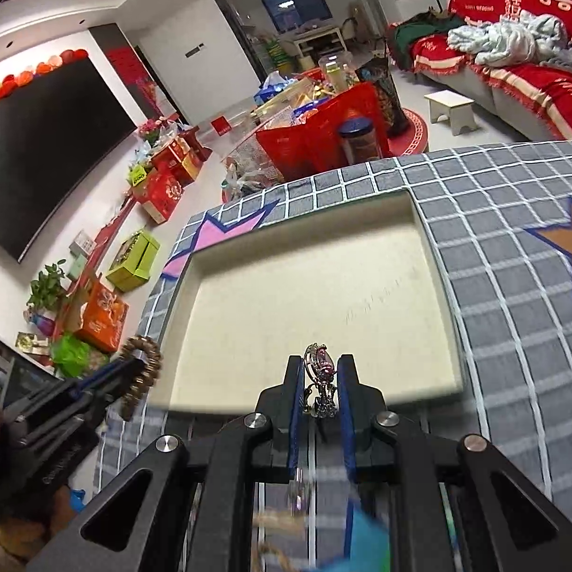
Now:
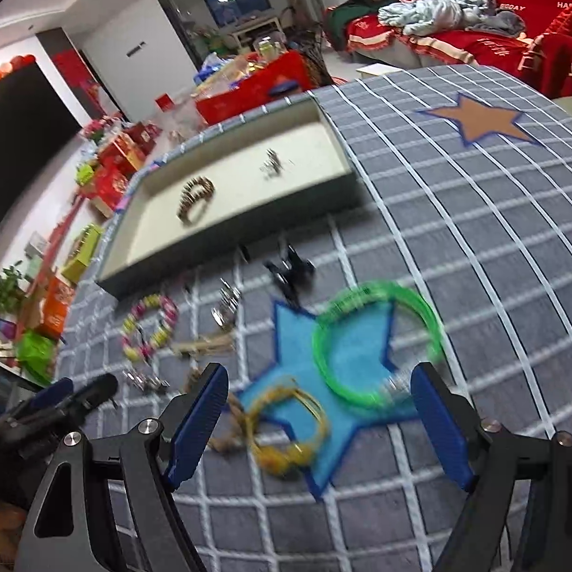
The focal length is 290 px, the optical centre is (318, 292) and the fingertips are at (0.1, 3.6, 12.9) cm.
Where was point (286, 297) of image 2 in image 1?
[363, 501]
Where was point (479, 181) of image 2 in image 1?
out of view
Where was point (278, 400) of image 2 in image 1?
out of view
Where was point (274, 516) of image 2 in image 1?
out of view
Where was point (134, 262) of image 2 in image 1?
[183, 409]
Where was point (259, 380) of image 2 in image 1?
[326, 569]
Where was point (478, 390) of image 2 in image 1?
out of view
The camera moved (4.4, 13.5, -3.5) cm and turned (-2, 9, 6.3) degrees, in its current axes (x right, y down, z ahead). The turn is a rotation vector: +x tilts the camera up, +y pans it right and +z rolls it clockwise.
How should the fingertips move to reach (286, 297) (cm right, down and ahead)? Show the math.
Same point in image 1: (363, 501)
Lens distortion: too large to triangulate
Depth by eye: about 20.7 cm
Right of the camera = (x - centre x) * depth / focal length = (286 - 318) * 20.7 / 290 = -2.3 cm
Down from the camera = (y - centre y) * depth / focal length = (297 - 292) * 20.7 / 290 = 0.4 cm
From the fingertips = (right, down, depth) - fingertips = (-2.3, 0.4, 20.7) - (0.1, 3.6, 12.9) = (-2.4, -3.2, 7.8) cm
Between the fingers? no
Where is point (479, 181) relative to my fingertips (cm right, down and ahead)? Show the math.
Same point in image 1: out of view, so can't triangulate
Depth by eye: about 21.3 cm
Right of the camera: about 14.3 cm
Down from the camera: about -9.8 cm
From the fingertips = (right, down, depth) - fingertips = (14.3, -9.8, 21.3) - (0.1, 3.6, 12.9) = (14.2, -13.4, 8.4) cm
Between the fingers? no
